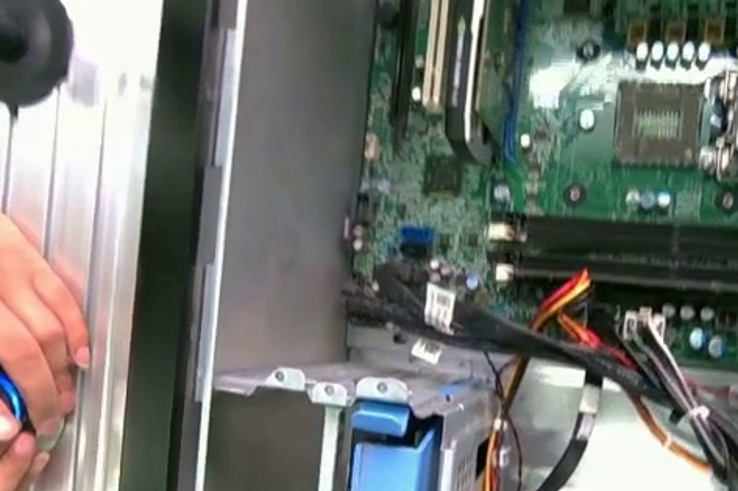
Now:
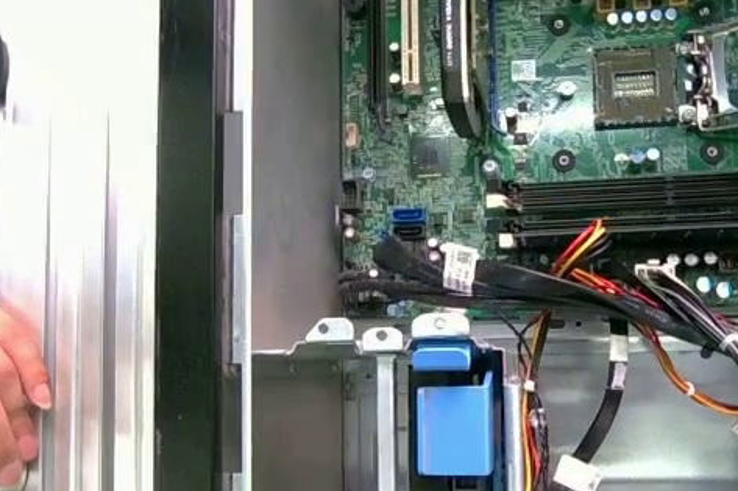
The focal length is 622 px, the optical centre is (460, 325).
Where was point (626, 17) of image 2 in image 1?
[657, 51]
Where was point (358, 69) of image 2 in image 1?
[384, 79]
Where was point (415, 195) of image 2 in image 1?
[426, 213]
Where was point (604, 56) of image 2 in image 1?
[629, 91]
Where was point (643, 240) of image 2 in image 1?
[640, 288]
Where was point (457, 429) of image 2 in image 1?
[388, 486]
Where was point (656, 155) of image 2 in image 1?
[667, 200]
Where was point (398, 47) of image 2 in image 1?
[423, 63]
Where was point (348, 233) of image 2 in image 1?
[356, 245]
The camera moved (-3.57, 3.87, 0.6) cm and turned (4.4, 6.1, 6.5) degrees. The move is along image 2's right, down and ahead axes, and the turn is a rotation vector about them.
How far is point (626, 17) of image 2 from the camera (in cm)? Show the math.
Same point in image 1: (657, 51)
Lens distortion: small
Without the rotation = (657, 51) rotated by (-4.4, -6.1, -6.5) degrees = (554, 97)
Shift in y = 97 - 17 = 80 px
Pixels from centre = 97 - 325 = -228 px
Depth = (focal length * move down - pixels from centre * move ahead) / shift = (622 * 3.87 - (-228) * 0.6) / 80 = (2407.14 - (-136.8)) / 80 = 2543.94 / 80 = 31.8 cm
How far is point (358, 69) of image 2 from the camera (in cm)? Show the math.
Same point in image 1: (384, 79)
Lens distortion: small
Without the rotation = (384, 79) rotated by (-4.4, -6.1, -6.5) degrees = (294, 142)
Shift in y = 142 - 69 = 73 px
Pixels from centre = 142 - 325 = -183 px
Depth = (focal length * move down - pixels from centre * move ahead) / shift = (622 * 3.87 - (-183) * 0.6) / 73 = (2407.14 - (-109.8)) / 73 = 2516.94 / 73 = 34.5 cm
